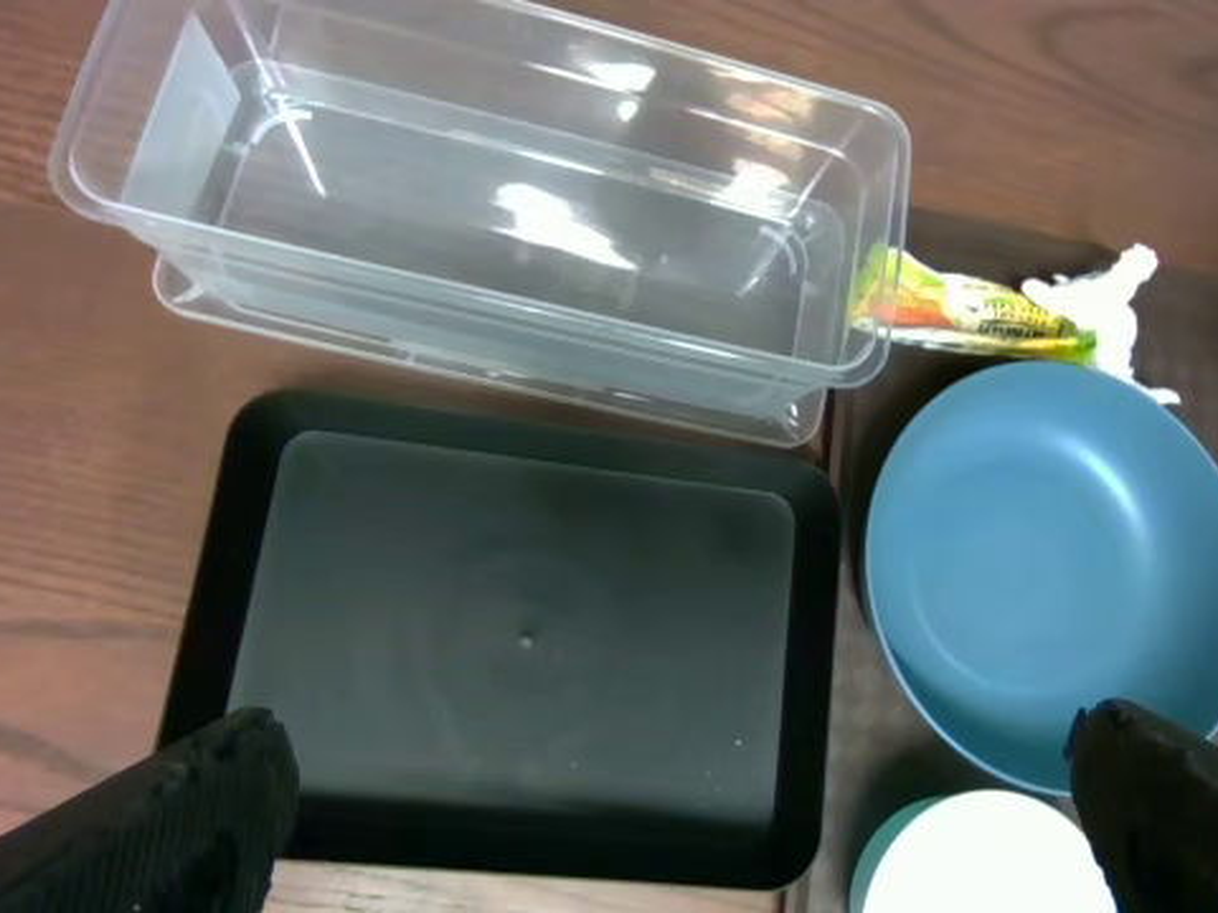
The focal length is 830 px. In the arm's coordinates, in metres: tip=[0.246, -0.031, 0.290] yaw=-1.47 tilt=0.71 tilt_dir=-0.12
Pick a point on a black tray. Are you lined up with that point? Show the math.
Black tray: pixel (513, 604)
Spot straight below the gripper: (548, 675)
Error right in the image ≈ -0.017 m
Error up in the image ≈ 0.032 m
Image right, in the arm's axes = (cos(yaw), sin(yaw)) = (cos(-1.47), sin(-1.47)) = (0.101, -0.995)
Image up, in the arm's axes = (-sin(yaw), cos(yaw)) = (0.995, 0.101)
Move = error right · image right + error up · image up = -0.017 · (0.101, -0.995) + 0.032 · (0.995, 0.101) = (0.030, 0.020) m
New position = tip + move = (0.246, -0.031) + (0.030, 0.020) = (0.276, -0.011) m
Length of the move = √(0.030² + 0.020²) = 0.036 m
Lined up (within 0.02 m)? 0.036 ≥ 0.02, so no
